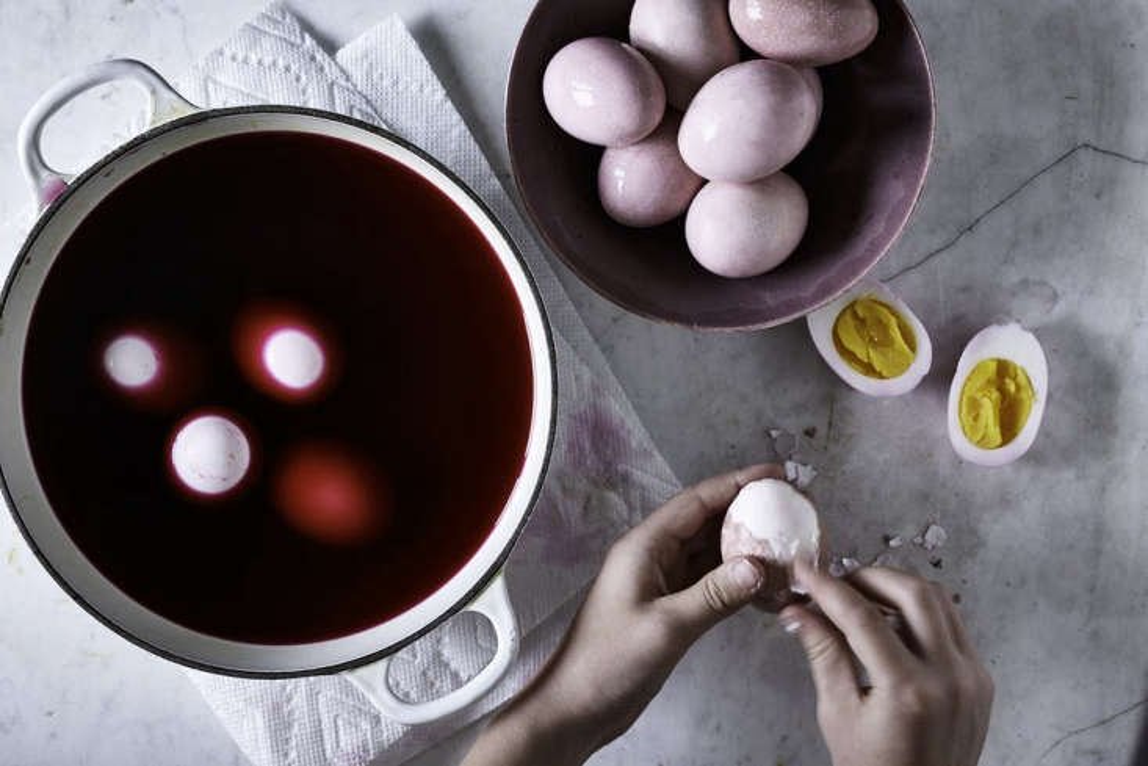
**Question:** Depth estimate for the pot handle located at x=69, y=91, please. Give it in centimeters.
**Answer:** 59.1 centimeters

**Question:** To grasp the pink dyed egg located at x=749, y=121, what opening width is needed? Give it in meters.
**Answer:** 0.042 meters

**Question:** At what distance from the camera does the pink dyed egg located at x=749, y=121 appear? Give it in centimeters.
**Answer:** 59.7 centimeters

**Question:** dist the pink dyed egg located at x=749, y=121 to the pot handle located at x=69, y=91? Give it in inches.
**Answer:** 9.9 inches

